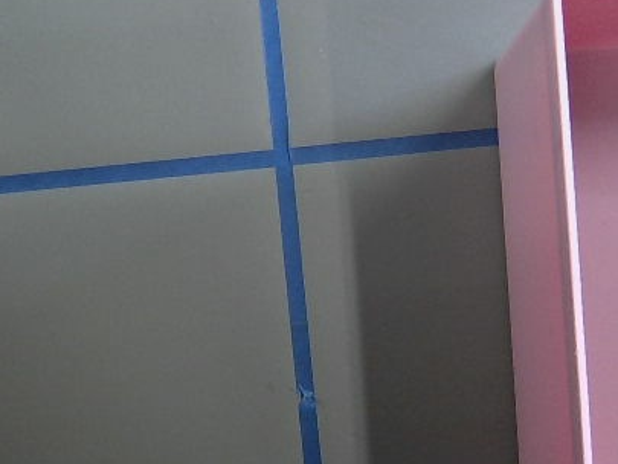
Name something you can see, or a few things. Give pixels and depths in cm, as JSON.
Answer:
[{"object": "bin", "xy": [539, 364], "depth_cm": 35.7}]

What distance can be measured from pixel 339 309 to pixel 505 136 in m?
0.13

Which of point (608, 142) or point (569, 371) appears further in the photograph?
point (608, 142)

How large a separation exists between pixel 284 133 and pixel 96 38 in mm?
119

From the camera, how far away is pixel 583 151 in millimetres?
412

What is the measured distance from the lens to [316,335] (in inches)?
15.74

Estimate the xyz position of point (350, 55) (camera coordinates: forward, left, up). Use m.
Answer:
(0.410, -0.023, 0.099)

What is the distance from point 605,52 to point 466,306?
6.33 inches

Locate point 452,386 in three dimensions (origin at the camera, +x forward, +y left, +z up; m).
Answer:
(0.403, -0.081, -0.088)

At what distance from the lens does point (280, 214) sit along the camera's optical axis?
1.320 feet

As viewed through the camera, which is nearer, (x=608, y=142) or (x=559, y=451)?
(x=559, y=451)

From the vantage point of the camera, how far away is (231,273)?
1.308ft

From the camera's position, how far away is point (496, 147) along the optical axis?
1.351 feet

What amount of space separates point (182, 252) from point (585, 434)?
0.730 ft

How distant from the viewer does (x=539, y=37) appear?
0.33 m

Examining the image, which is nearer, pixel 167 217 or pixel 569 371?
pixel 569 371

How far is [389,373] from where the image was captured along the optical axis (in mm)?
401

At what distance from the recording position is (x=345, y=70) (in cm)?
40.9
